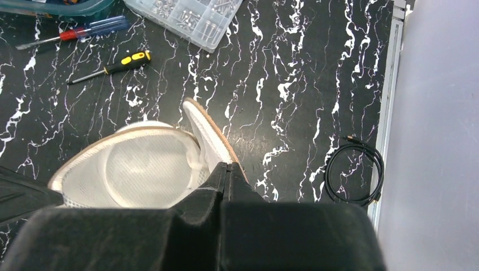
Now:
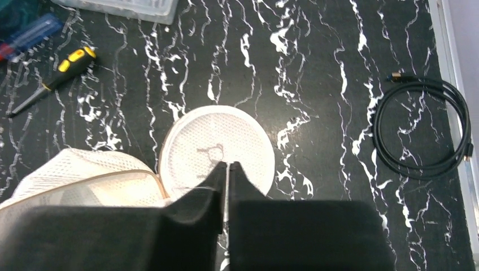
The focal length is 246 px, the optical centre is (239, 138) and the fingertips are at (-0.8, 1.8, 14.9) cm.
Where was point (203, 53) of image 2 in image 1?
[229, 82]
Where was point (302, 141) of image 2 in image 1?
[279, 163]
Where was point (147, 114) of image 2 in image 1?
[177, 114]
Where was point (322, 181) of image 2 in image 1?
[285, 193]
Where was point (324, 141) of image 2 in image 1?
[293, 168]
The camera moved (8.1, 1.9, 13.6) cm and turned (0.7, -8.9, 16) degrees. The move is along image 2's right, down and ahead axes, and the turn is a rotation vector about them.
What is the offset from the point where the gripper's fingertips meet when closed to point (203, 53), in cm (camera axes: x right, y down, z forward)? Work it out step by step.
Same point in image 1: (229, 82)
Lens distortion: small
With the camera's turn undone = (229, 82) rotated by (-0.7, 8.9, -16) degrees = (252, 85)
Shift in x = 252 - 203 = 49 px
Pixels from centre = 252 - 239 = 13 px
Depth = (focal length × move right - pixels from centre × move ahead) / shift = (246 × 8.1 - 13 × 13.6) / 49 = (1992.6 - 176.8) / 49 = 1815.8 / 49 = 37.1 cm
Right of the camera ≈ -5.6 cm
Down from the camera ≈ -12.9 cm
From the fingertips = (right, down, depth) - fingertips = (-5.6, -12.9, 37.1) - (-0.8, 1.8, 14.9) = (-4.8, -14.7, 22.2) cm
If I closed now, would that point be between the fingertips? no
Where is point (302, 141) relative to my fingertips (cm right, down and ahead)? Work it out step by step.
Same point in image 1: (279, 163)
Lens distortion: small
With the camera's turn undone = (279, 163) rotated by (-0.7, 8.9, -16) degrees = (325, 149)
Shift in x = 325 - 302 = 23 px
Pixels from centre = 325 - 239 = 86 px
Depth = (focal length × move right - pixels from centre × move ahead) / shift = (246 × 8.1 - 86 × 13.6) / 23 = (1992.6 - 1169.6) / 23 = 823 / 23 = 35.8 cm
Right of the camera = (x - centre x) × depth / focal length = (302 - 239) × 35.8 / 246 = 9.2 cm
Down from the camera = (y - centre y) × depth / focal length = (141 - 138) × 35.8 / 246 = 0.4 cm
From the fingertips = (right, down, depth) - fingertips = (9.2, 0.4, 35.8) - (-0.8, 1.8, 14.9) = (10.0, -1.4, 20.9) cm
If I closed now, would that point be between the fingertips? no
